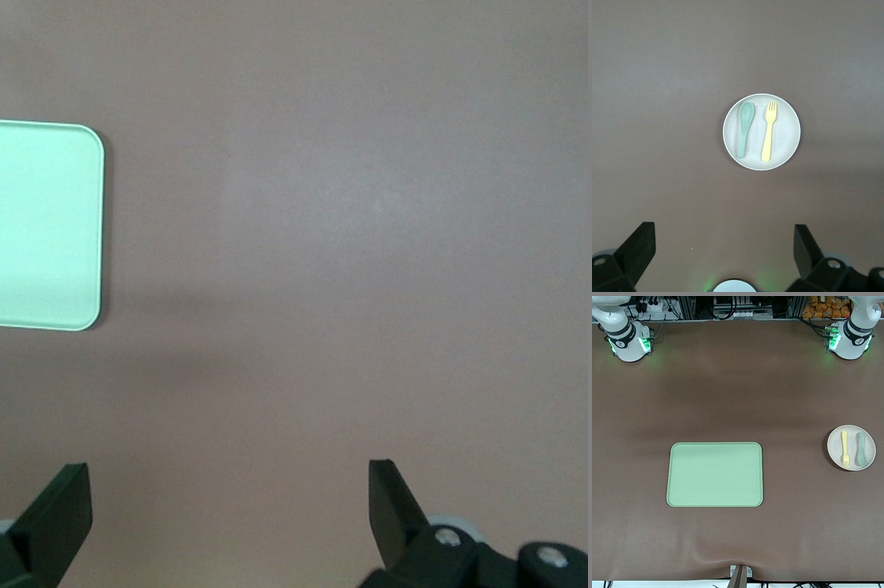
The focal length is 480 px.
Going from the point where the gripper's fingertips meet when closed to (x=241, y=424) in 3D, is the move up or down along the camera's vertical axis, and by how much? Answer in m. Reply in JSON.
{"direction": "down", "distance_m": 0.119}

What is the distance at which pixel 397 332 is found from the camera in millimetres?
641

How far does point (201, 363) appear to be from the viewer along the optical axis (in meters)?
0.634

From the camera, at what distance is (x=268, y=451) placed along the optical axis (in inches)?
25.73

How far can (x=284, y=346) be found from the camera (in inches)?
25.06

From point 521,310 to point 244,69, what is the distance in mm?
476

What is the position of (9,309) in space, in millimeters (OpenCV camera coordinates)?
(-382, 21, 608)

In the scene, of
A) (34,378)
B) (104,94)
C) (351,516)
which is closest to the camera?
(104,94)

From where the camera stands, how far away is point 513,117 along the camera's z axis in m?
0.614

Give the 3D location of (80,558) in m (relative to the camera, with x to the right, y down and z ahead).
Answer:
(-0.309, 0.383, 0.659)

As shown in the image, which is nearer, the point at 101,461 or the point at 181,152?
the point at 181,152

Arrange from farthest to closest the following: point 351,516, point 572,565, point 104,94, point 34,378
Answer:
point 351,516 → point 34,378 → point 104,94 → point 572,565

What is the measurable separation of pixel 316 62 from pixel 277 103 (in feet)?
0.226

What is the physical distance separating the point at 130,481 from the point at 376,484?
0.605 m

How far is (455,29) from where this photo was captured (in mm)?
597

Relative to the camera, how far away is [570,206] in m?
0.632

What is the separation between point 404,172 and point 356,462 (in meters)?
0.396

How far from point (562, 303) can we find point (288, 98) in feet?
1.467

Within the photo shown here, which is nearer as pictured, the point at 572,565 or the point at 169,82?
the point at 572,565

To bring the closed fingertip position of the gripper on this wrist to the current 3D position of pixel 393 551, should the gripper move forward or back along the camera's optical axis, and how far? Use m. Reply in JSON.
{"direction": "back", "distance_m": 0.038}

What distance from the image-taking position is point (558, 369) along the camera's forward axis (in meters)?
0.659

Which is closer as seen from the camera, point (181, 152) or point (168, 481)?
point (181, 152)

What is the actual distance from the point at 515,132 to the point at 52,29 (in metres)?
0.598

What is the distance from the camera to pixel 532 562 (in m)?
0.097

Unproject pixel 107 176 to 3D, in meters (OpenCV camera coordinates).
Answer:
(-0.242, -0.151, 0.597)

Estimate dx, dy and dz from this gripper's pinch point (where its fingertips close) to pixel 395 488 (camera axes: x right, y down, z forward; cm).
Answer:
(4.9, -0.8, -3.3)

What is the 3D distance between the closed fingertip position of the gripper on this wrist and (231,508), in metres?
0.559
